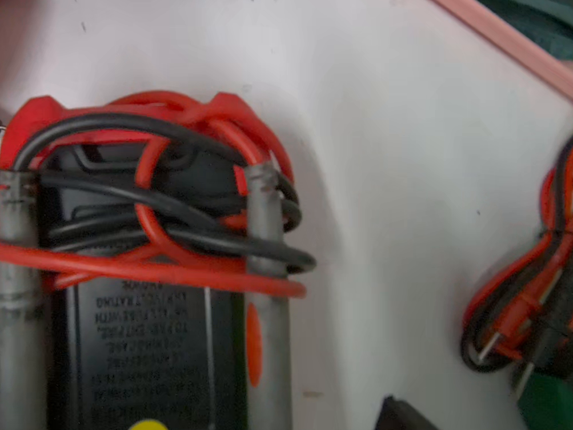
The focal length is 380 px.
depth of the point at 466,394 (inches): 6.9
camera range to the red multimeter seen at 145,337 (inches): 3.5
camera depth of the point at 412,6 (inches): 7.4
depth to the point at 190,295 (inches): 3.7
